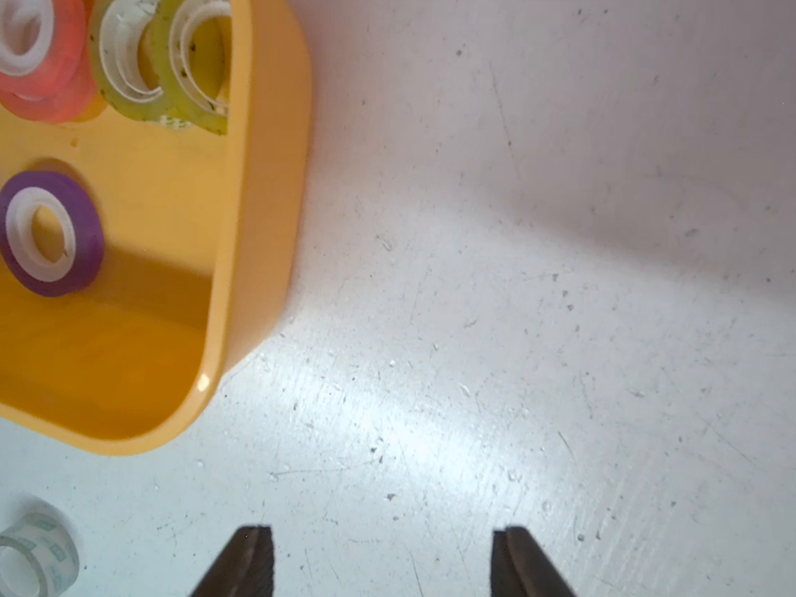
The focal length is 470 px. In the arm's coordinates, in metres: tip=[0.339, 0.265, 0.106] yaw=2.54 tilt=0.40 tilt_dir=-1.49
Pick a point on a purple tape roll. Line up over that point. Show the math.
Purple tape roll: at (36, 189)
Going straight down, the gripper lands at: (459, 390)
Error right in the picture ~ -0.188 m
Error up in the picture ~ 0.071 m
Picture right, in the arm's axes = (cos(yaw), sin(yaw)) = (cos(2.54), sin(2.54)) = (-0.824, 0.566)
Picture up, in the arm's axes = (-sin(yaw), cos(yaw)) = (-0.566, -0.824)
Move = error right * picture right + error up * picture up = -0.188 * (-0.824, 0.566) + 0.071 * (-0.566, -0.824) = (0.115, -0.165) m
Goal = tip + move = (0.339, 0.265) + (0.115, -0.165) = (0.454, 0.100) m
Distance to move = sqrt(0.115**2 + (-0.165)**2) = 0.201 m
Lined up before moving (within 0.02 m)? 0.201 >= 0.02, so no
